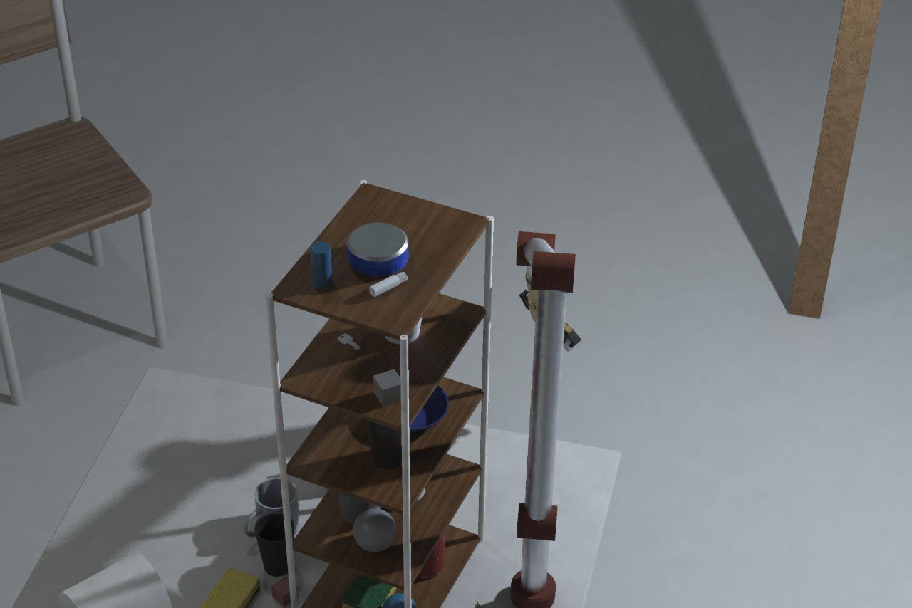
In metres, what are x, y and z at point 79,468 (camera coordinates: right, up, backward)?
(-0.867, -0.378, -3.941)

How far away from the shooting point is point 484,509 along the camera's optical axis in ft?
9.379

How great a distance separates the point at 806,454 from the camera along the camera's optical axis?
3.995 meters

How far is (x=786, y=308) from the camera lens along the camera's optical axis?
4.392m

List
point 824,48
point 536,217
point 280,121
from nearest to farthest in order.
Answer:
point 536,217, point 280,121, point 824,48

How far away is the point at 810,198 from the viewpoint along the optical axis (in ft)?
13.559

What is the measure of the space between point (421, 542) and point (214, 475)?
51.5 centimetres

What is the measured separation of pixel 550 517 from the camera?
2.668 m

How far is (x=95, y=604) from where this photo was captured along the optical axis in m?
2.269

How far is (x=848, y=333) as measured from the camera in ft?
14.175

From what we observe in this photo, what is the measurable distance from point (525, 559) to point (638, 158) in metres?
2.342

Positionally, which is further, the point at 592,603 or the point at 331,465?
the point at 592,603

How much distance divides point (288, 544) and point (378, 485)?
218mm

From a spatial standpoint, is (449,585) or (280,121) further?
(280,121)

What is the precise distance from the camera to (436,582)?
282.7 centimetres

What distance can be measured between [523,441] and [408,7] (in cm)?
271.3

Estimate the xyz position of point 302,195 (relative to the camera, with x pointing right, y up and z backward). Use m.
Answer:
(-0.425, 0.301, -4.738)
